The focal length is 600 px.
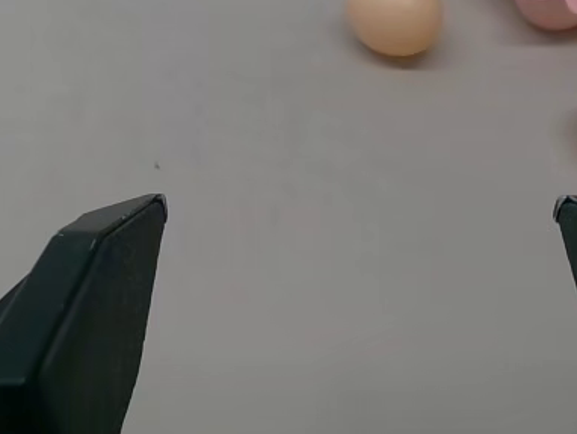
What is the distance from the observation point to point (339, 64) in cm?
26.5

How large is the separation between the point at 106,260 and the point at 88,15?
259 millimetres

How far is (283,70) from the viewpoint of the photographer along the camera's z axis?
10.36 inches

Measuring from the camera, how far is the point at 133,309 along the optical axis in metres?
0.086

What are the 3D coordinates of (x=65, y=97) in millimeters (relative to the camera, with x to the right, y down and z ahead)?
(-97, -52, 256)

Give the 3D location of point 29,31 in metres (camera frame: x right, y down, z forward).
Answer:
(-0.128, -0.092, 0.289)

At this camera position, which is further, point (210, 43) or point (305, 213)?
point (210, 43)

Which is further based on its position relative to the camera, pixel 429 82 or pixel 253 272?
pixel 429 82

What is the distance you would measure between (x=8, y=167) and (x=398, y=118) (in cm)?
15.5

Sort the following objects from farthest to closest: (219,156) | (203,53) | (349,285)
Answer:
(203,53) > (219,156) > (349,285)

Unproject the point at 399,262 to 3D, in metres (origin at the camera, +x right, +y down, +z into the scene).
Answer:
(0.037, 0.015, 0.197)

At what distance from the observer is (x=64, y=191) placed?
22.1cm

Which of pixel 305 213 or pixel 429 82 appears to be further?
pixel 429 82

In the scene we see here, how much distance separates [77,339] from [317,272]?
13.3cm

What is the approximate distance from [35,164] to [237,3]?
13.2cm

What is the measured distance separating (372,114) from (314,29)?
65 mm

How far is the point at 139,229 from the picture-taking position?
0.295 ft

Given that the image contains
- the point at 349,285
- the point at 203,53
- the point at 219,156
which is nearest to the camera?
the point at 349,285

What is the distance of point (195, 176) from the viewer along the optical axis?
0.736 feet

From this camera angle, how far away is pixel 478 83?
0.833 feet

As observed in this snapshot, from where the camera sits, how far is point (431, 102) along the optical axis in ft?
0.813

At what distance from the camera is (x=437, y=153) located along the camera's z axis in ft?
0.749

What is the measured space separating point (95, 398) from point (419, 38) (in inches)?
8.67
